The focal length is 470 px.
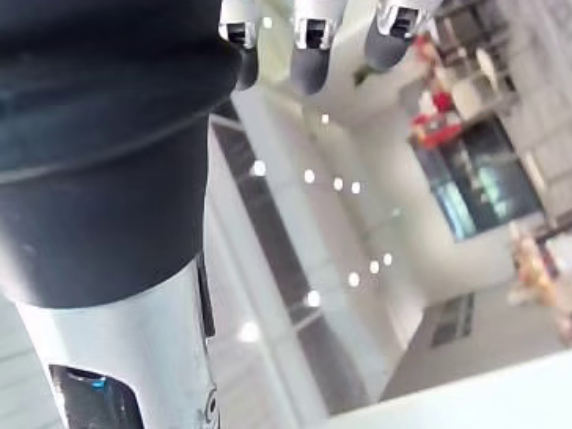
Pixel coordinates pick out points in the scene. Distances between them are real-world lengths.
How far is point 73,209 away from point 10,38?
20 mm

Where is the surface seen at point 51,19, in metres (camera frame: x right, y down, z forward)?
(-0.023, -0.019, 0.045)

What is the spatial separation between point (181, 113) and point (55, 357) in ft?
0.126

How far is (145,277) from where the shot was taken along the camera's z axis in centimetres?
6.3

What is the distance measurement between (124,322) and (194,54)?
37mm

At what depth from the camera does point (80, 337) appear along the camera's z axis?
6.2 centimetres

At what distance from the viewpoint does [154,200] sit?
0.192ft

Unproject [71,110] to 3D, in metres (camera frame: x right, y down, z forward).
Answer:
(-0.023, -0.011, 0.048)

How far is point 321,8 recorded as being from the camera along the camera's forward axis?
162 millimetres

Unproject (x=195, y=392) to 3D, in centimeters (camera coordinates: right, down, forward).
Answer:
(-1.4, 2.7, 7.4)

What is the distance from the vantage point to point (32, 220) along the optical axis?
5.3 centimetres

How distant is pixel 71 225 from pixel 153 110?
17 mm

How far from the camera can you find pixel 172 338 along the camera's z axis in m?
0.069

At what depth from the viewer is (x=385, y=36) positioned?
187 millimetres

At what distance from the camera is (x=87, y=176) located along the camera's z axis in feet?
0.172

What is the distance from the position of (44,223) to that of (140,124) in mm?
16

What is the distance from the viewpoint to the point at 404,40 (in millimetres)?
190
